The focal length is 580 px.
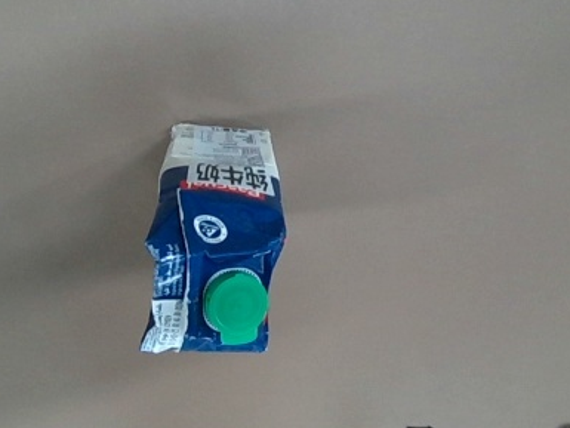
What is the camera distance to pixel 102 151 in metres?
0.45

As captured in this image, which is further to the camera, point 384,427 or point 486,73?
point 384,427

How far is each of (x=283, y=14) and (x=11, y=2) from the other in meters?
0.19

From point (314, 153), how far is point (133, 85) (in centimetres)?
15.0

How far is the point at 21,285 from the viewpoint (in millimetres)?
480

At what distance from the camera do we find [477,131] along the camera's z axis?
0.47 meters

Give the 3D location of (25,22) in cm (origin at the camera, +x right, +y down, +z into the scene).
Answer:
(-18.4, -13.6, 40.5)

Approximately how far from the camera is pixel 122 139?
17.50 inches

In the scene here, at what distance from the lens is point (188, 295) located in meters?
0.28

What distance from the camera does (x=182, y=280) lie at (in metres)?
0.28

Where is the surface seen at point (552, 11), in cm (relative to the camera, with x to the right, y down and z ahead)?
(20.5, -15.5, 44.4)

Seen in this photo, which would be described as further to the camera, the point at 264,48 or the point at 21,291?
the point at 21,291

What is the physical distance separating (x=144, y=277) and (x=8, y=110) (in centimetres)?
17.1

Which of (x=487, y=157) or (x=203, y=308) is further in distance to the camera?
(x=487, y=157)

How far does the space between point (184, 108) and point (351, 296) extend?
0.22m

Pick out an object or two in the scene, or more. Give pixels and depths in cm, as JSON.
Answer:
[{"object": "milk", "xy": [219, 264], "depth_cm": 27.9}]

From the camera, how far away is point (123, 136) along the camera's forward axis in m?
0.44

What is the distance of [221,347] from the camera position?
293 mm
